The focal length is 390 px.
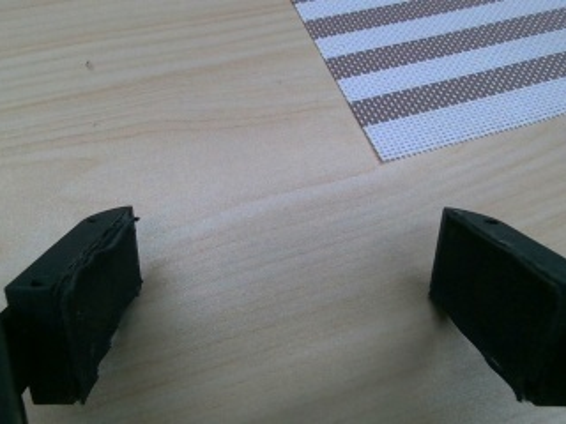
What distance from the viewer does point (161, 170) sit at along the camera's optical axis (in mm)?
118

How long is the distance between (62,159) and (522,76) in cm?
16.4

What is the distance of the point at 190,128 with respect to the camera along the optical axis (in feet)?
0.413

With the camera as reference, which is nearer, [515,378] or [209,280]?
[515,378]

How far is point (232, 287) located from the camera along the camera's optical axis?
102 mm

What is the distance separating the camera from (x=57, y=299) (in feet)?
0.184

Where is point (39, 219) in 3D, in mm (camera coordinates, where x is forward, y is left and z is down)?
(107, 71, 2)

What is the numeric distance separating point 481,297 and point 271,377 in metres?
0.050

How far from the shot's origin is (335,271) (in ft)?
0.347

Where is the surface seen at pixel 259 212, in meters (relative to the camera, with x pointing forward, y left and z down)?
(0.113, 0.007, 0.000)

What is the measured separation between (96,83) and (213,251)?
0.079m

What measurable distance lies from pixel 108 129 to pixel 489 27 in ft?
0.500

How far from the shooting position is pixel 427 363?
3.79 inches

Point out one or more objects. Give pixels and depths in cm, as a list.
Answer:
- wooden table (99, 106): 12.8 cm

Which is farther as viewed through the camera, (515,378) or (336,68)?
(336,68)

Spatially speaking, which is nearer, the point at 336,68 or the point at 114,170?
the point at 114,170

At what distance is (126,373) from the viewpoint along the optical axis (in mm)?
90

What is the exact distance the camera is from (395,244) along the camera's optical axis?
0.111m
